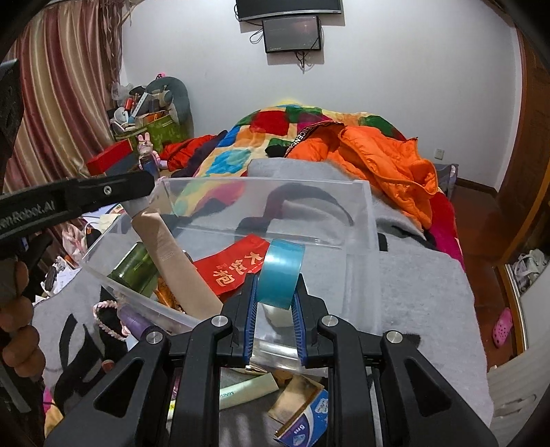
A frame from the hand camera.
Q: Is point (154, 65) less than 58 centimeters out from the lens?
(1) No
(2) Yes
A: (1) No
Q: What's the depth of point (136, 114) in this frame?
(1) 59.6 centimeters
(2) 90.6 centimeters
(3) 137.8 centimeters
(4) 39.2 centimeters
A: (3) 137.8 centimeters
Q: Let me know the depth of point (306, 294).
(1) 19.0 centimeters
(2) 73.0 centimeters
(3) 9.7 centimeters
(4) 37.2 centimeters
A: (3) 9.7 centimeters
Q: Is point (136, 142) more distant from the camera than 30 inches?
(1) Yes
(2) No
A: (1) Yes
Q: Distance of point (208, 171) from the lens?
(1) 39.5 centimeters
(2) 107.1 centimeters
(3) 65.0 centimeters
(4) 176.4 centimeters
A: (3) 65.0 centimeters
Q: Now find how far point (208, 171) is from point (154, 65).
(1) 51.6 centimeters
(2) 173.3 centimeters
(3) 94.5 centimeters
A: (2) 173.3 centimeters
